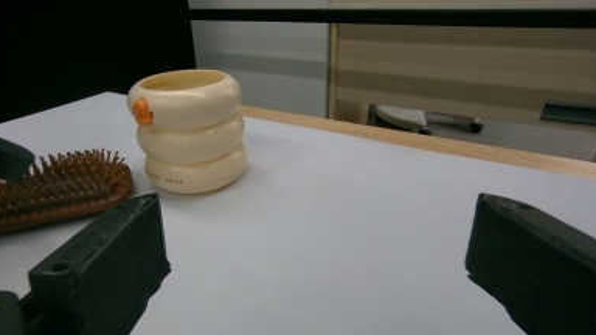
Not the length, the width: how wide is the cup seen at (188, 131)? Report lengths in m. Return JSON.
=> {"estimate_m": 0.094}
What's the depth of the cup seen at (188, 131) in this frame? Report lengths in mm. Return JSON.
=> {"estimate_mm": 288}
